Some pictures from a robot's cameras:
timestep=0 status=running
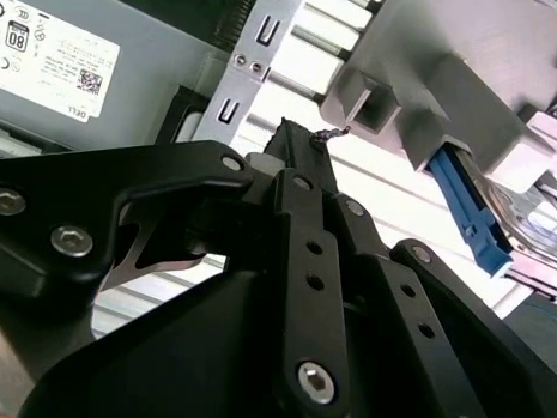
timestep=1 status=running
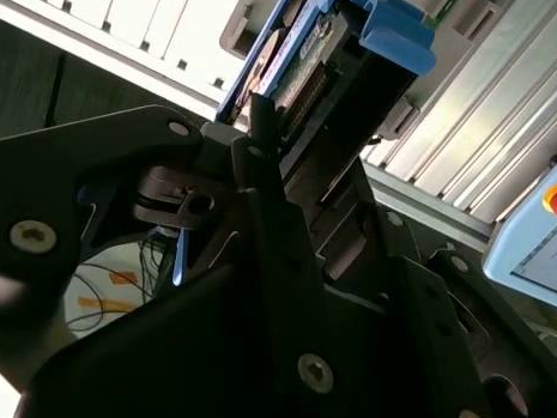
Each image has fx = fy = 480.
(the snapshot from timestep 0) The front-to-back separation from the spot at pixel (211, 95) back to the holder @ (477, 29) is 13.1 cm.
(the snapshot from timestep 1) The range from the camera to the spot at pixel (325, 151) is 13.5 cm.
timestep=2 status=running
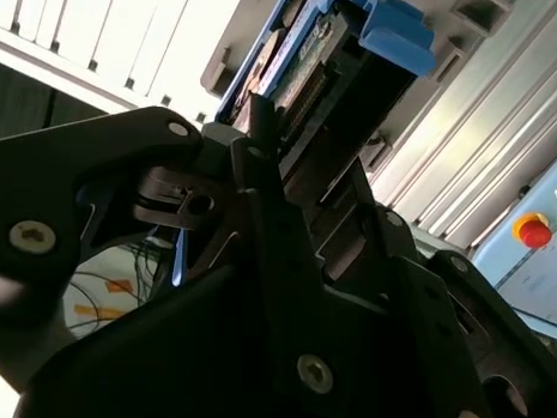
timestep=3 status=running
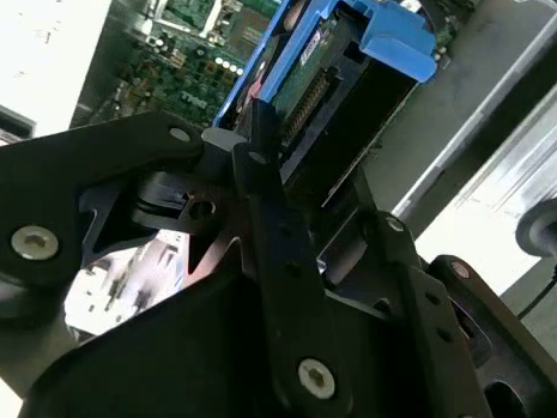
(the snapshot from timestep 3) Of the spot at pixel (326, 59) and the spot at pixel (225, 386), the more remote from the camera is the spot at pixel (326, 59).
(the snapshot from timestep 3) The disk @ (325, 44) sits 13.2 cm from the camera.
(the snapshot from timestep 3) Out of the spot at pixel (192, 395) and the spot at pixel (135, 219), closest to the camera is the spot at pixel (192, 395).
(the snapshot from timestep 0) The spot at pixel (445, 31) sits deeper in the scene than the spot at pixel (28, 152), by 12.4 cm.
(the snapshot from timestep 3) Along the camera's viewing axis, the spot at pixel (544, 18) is 27.9 cm out.
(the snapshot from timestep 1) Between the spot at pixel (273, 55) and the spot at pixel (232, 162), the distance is 8.7 cm.
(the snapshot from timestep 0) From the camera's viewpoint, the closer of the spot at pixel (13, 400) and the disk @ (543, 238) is the spot at pixel (13, 400).
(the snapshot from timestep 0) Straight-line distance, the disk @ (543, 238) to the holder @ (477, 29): 15.6 cm.
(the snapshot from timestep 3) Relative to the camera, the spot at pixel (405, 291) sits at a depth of 9.5 cm.
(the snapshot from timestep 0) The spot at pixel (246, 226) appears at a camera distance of 11.2 cm.
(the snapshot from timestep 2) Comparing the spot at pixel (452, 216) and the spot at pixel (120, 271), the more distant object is the spot at pixel (120, 271).
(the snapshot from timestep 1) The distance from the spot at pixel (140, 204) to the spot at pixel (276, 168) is 3.3 cm.
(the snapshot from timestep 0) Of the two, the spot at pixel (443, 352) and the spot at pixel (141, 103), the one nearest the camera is the spot at pixel (443, 352).
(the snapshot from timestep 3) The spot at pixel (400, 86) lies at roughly 12.2 cm from the camera.
